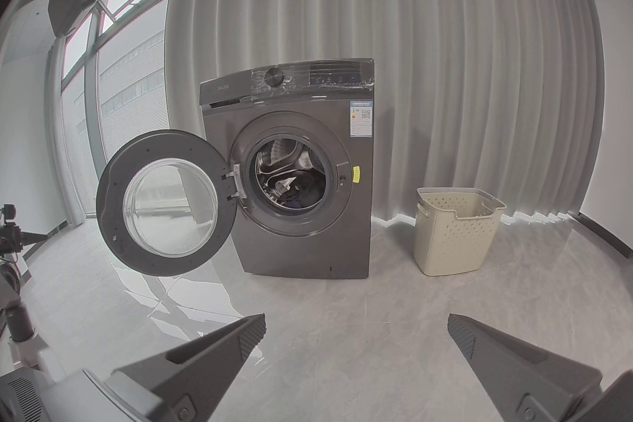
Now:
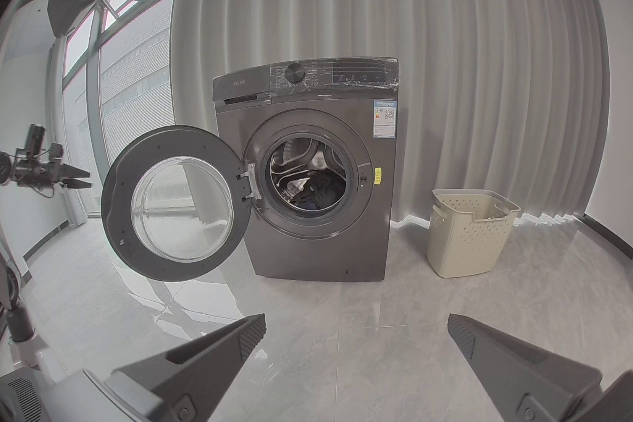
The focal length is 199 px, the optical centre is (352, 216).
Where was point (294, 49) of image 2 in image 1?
[282, 52]
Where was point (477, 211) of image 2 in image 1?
[463, 209]
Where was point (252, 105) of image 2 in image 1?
[236, 108]
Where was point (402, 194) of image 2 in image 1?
[390, 193]
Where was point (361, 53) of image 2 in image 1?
[347, 55]
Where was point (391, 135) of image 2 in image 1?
[368, 134]
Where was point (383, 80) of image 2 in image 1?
[358, 80]
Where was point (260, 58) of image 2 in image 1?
[249, 61]
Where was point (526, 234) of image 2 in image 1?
[518, 232]
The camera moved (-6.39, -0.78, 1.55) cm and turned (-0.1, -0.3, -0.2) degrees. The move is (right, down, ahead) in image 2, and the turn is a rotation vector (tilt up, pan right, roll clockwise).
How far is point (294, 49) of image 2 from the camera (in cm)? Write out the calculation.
Same point in image 1: (282, 52)
Lens distortion: too large to triangulate
Estimated depth ≈ 81.5 cm
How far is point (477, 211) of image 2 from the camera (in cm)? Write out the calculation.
Same point in image 1: (463, 209)
Lens distortion: too large to triangulate
Estimated depth ≈ 95.3 cm
